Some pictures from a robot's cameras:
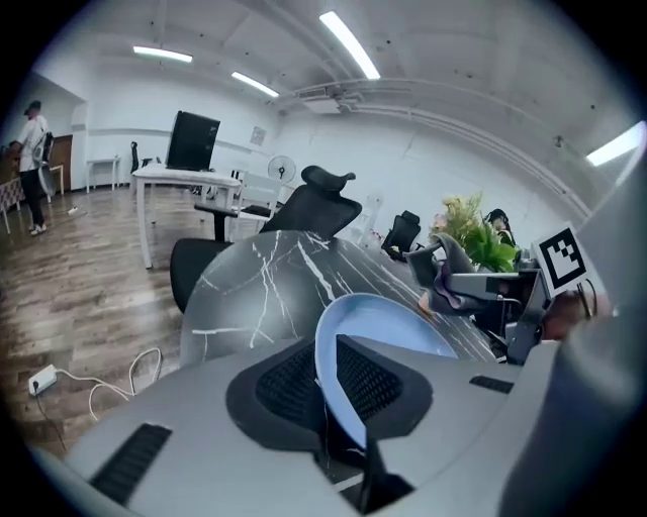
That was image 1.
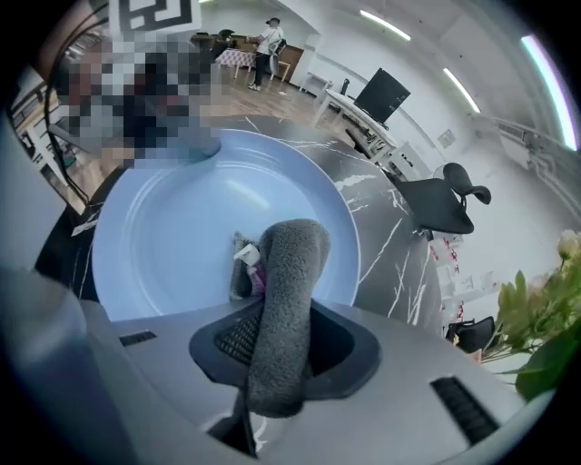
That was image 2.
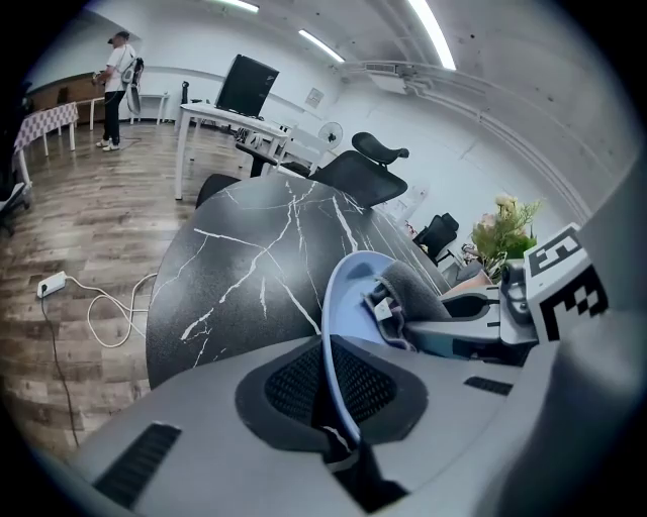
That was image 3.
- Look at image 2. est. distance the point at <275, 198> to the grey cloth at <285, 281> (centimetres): 11
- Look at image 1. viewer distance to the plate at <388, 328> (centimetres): 24
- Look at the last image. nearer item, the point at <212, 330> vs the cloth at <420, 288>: point at <212, 330>
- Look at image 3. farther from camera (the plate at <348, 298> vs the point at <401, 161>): point at <401, 161>
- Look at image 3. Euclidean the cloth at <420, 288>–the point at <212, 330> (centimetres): 18
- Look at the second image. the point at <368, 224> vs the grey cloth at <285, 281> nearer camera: grey cloth at <285, 281>
